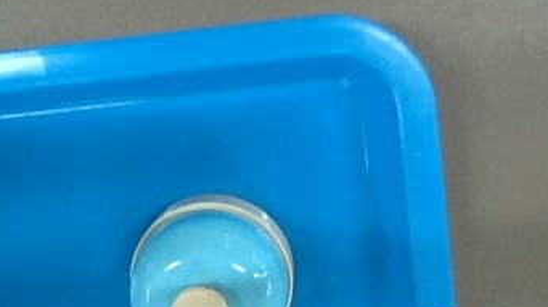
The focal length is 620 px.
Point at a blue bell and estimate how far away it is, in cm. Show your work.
Location: (209, 283)
Edge pixels: (130, 282), (293, 282)
Span in pixels = 293 - 130 = 163 px
Actual span ≈ 6.0 cm
Depth = focal length * actual span / span in pixels = 620 * 6.0 / 163 = 22.8 cm
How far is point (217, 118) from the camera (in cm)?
24.9
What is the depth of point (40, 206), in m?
0.253
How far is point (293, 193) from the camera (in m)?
0.250
